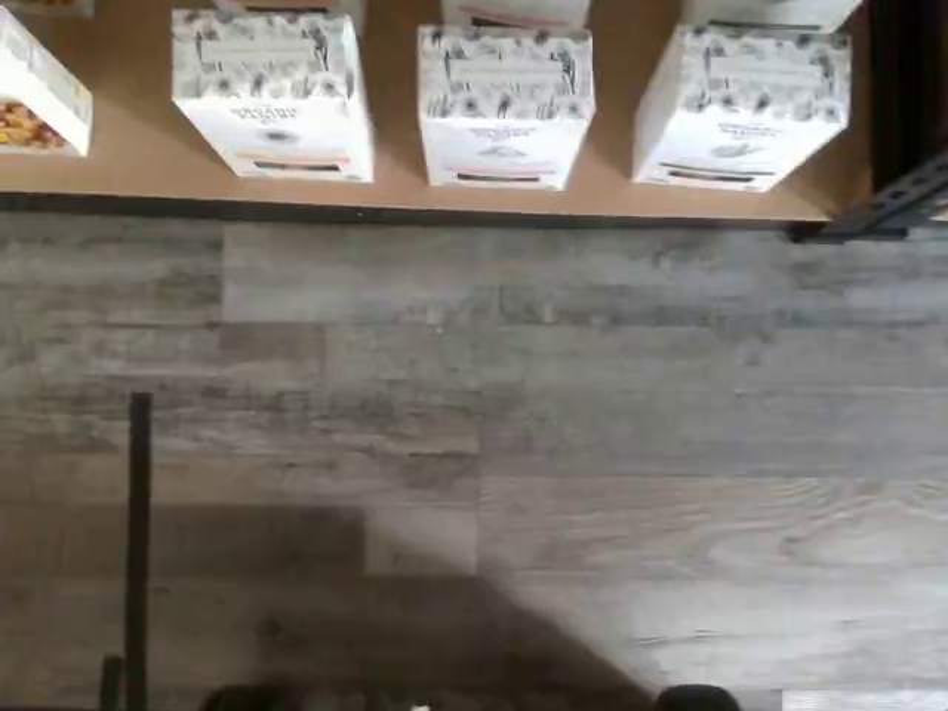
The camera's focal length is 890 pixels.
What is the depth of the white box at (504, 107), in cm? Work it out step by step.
True size ≈ 12.0 cm
Opposite edges: (419, 106), (594, 110)
Size in pixels = √((594 − 419)² + (110 − 106)²) = 175 px
Distance from the camera = focal length × true size ÷ size in pixels = 890 × 12.0 ÷ 175 = 61.0 cm
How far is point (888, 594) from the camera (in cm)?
84.2
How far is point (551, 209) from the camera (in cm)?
79.8
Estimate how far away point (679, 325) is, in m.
0.859
